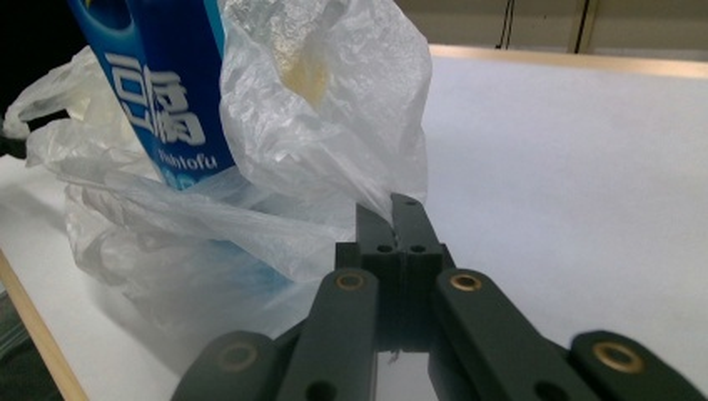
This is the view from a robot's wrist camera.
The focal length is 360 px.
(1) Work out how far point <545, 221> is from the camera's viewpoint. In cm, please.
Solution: 25.9 centimetres.
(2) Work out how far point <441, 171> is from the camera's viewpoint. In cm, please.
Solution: 32.0 centimetres.
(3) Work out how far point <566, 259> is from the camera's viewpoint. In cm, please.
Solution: 23.3 centimetres.
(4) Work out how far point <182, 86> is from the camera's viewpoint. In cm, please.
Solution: 15.5 centimetres.
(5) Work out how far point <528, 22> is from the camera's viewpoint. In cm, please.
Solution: 136.0 centimetres.
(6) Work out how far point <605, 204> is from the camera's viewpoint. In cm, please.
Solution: 26.0 centimetres.
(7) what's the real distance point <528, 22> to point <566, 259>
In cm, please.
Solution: 143.0 centimetres.
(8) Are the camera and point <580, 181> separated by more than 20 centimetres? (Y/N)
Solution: Y.
